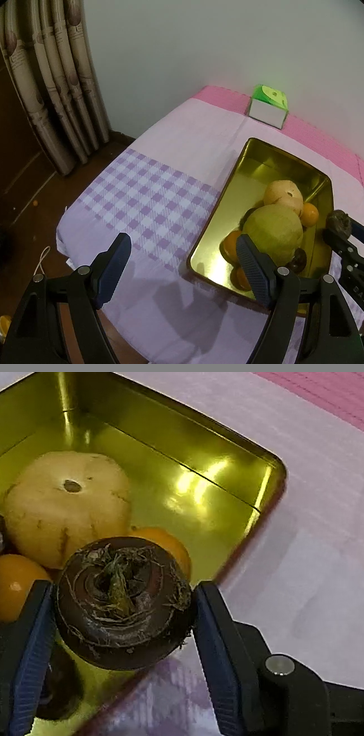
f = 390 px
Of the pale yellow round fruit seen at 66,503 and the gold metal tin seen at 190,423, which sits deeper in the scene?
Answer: The gold metal tin
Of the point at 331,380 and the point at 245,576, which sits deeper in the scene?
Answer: The point at 331,380
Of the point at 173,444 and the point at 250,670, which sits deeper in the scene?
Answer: The point at 173,444
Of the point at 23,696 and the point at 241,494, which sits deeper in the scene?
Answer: The point at 241,494
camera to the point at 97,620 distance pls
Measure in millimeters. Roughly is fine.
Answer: 100 millimeters
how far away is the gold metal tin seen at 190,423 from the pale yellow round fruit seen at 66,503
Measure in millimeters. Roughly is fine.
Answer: 87 millimeters
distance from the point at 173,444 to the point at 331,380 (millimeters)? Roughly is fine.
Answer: 196 millimeters
